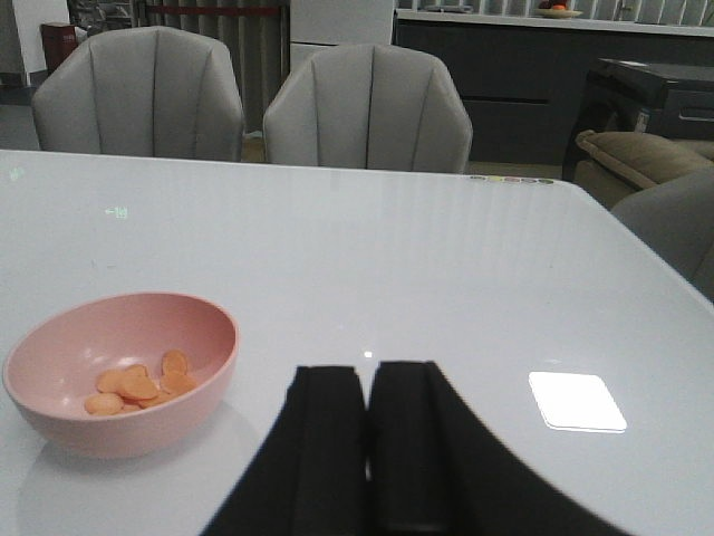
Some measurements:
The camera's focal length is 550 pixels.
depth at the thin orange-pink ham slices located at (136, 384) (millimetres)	368
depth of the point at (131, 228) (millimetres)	648
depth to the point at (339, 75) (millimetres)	1294
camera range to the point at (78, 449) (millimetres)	294
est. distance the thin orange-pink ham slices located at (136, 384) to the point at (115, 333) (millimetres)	37
